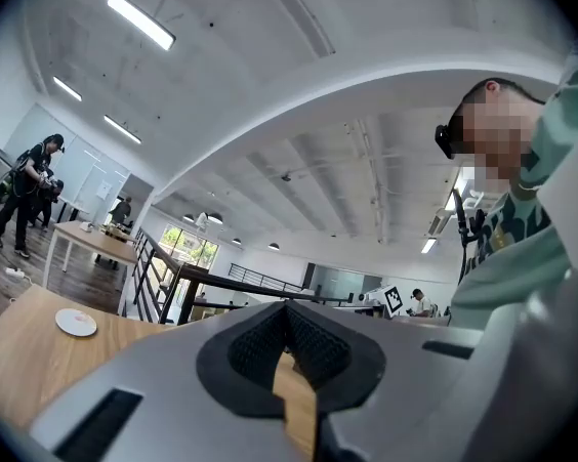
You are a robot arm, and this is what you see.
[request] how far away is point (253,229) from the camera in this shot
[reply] 855 centimeters
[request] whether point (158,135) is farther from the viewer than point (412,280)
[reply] No
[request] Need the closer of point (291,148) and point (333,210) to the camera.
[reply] Point (291,148)
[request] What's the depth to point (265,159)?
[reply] 365 centimeters
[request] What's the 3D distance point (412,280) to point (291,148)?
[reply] 574 centimeters
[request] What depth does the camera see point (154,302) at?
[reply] 98 centimeters
